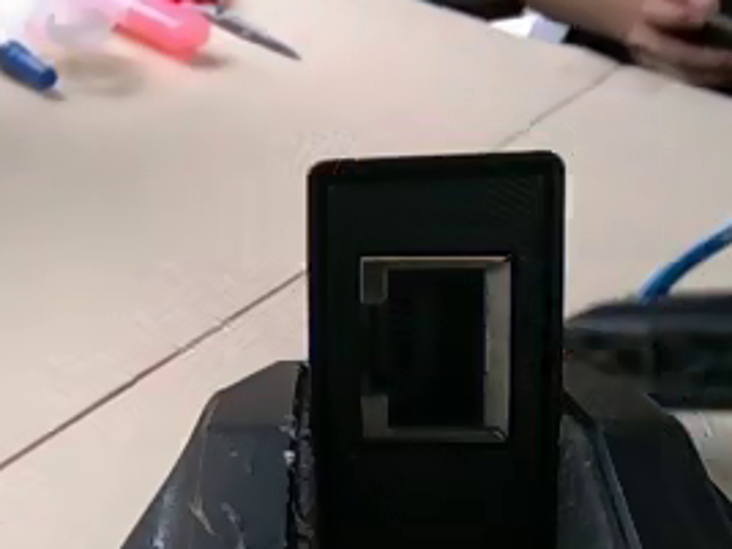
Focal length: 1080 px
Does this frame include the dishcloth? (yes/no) no
Find a small black box and give the pixel. (435,473)
